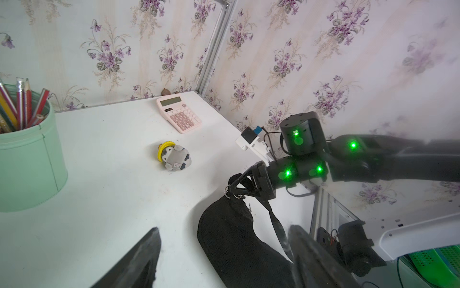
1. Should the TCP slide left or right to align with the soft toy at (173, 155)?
left
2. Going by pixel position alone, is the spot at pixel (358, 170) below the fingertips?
no
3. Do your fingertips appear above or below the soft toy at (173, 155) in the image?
below
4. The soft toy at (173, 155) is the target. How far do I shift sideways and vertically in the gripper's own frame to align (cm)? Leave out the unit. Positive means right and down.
[-13.5, 12.4]
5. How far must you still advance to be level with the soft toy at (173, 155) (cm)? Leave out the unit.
28.6
